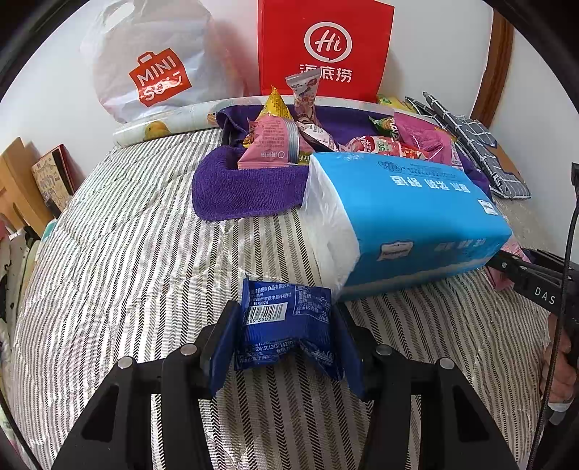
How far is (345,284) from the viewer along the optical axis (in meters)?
0.106

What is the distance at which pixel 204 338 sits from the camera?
8.3 cm

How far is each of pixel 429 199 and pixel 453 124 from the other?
0.384m

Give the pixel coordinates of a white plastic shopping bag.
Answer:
[144, 64]

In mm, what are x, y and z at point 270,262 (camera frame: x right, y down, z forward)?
(-10, 7, 147)

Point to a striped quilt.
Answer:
[138, 230]

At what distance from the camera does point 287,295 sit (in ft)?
0.354

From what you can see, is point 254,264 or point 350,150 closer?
point 254,264

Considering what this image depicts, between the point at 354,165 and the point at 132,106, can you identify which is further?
the point at 132,106

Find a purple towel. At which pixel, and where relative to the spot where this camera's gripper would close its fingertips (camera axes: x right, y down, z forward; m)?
(246, 187), offset (-0.028, -0.081, 0.024)

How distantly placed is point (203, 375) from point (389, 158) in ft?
0.525

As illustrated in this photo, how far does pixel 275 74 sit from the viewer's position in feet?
0.953

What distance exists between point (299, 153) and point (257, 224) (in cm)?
7.2

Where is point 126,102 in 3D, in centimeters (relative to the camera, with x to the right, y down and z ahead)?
(-26.5, -24.7, 23.4)

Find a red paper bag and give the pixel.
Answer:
(324,46)

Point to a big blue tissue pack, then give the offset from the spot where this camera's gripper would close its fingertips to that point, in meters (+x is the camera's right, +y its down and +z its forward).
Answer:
(406,217), offset (0.058, -0.051, -0.035)

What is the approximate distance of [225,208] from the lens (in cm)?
16.3

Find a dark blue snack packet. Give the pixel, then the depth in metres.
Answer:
(286, 325), 0.097 metres

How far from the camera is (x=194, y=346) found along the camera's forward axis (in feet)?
0.250

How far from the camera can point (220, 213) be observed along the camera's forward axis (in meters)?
0.166

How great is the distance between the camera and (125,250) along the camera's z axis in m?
0.146

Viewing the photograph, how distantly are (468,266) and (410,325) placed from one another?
75 millimetres

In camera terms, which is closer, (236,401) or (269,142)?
(236,401)
